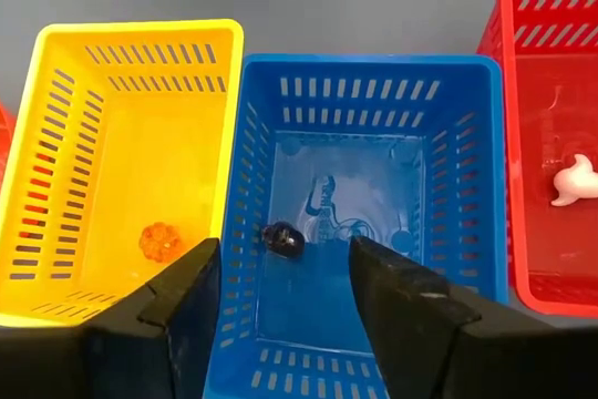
[request] which one's farther from the fingertips, the red basket at pixel [562, 255] or the dark trinket at pixel [284, 239]?
[reply] The red basket
[request] In the wrist camera's frame, what's the left/right, up/down and forward/back translation from the red basket at pixel [562, 255] to the yellow basket at pixel [119, 166]?
[reply] Left by 240 mm; up by 49 mm; forward by 52 mm
